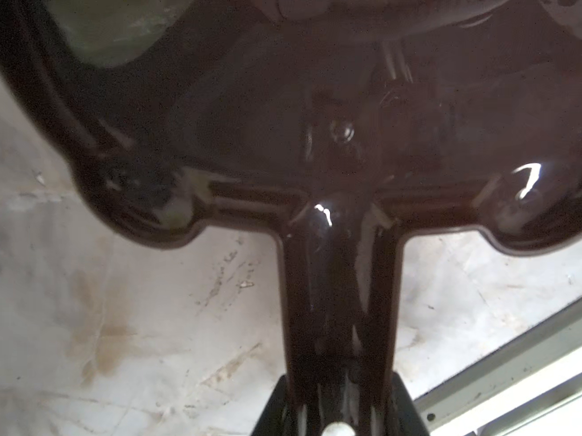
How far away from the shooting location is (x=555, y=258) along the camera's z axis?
8.7 cm

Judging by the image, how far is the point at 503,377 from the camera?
10.6 cm

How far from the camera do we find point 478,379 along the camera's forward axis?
0.111m

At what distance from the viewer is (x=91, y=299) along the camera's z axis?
136 millimetres

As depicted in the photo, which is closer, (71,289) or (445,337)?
(445,337)

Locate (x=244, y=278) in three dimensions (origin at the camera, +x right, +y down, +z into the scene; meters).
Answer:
(-0.016, 0.021, 0.117)

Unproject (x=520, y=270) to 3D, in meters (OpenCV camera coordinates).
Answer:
(0.078, 0.017, 0.091)

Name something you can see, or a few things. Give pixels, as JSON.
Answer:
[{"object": "dark brown dustpan", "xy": [330, 80]}]

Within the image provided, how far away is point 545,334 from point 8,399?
24.8 centimetres

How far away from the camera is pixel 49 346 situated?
151 mm

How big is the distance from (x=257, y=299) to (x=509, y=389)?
0.105 metres

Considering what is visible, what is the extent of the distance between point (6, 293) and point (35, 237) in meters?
0.034

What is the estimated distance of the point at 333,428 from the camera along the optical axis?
6.9cm

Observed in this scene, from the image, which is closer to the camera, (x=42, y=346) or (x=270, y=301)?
(x=270, y=301)

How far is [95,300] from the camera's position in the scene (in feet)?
0.447

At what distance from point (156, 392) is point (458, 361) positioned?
132mm

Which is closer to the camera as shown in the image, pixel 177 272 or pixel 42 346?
pixel 177 272

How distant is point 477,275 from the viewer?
95 millimetres
